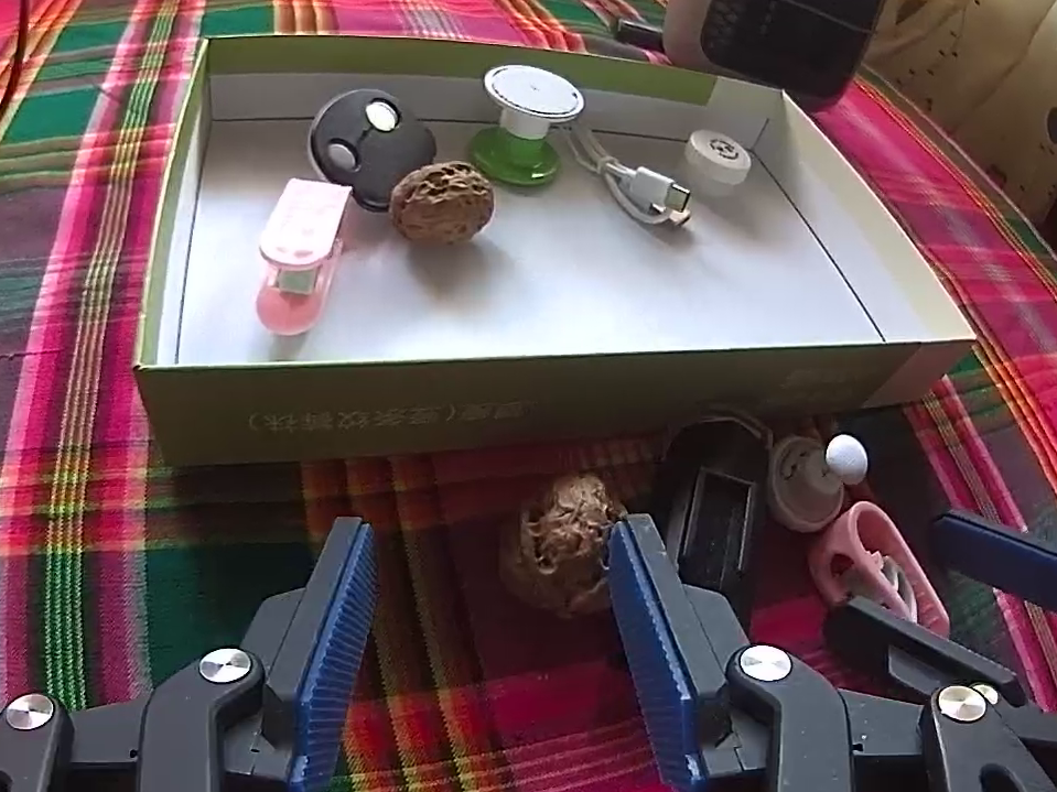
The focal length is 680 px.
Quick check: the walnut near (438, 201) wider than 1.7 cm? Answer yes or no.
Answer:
Yes
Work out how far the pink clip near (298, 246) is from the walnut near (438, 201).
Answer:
4.5 cm
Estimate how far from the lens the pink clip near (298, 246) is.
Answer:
15.6 cm
